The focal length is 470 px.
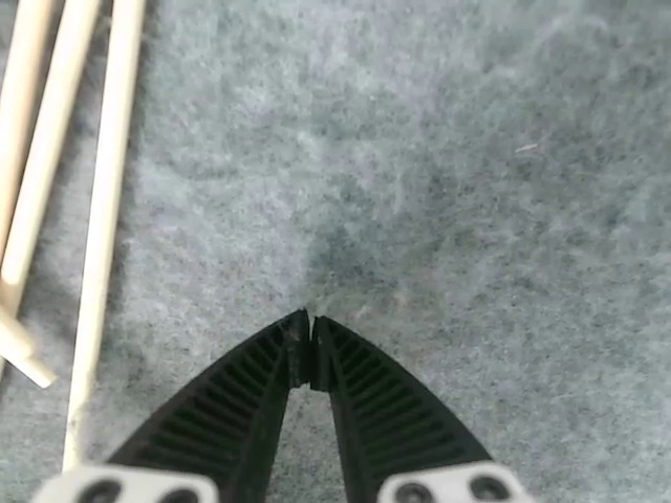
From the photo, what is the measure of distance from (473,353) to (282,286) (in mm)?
57

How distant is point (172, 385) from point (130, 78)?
0.270ft

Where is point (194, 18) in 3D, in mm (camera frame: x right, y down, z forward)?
(-33, -51, 104)

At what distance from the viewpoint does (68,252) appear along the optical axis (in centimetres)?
12.2

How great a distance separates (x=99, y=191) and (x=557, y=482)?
6.22 inches

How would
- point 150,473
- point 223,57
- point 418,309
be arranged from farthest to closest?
point 418,309, point 223,57, point 150,473

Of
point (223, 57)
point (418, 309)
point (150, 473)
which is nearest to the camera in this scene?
point (150, 473)

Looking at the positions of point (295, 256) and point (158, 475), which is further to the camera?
point (295, 256)

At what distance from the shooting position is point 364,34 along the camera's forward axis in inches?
4.16

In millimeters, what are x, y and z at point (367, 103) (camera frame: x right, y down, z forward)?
(5, -35, 110)

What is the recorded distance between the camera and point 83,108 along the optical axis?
110 mm

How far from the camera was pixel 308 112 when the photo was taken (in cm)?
11.1

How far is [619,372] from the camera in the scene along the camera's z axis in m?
0.137

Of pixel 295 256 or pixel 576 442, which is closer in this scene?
pixel 295 256

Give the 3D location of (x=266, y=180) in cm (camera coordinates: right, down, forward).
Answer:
(-1.9, -1.7, 11.6)

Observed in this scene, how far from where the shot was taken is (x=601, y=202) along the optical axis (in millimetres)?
118

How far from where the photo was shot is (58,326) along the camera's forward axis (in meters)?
0.129

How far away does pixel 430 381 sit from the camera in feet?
0.450

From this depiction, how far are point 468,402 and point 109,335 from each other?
0.103 metres

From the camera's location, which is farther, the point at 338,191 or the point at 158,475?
the point at 338,191

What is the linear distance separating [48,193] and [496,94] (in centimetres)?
10.8

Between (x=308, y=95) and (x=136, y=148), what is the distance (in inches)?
1.69

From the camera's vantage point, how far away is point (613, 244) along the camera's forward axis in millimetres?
122
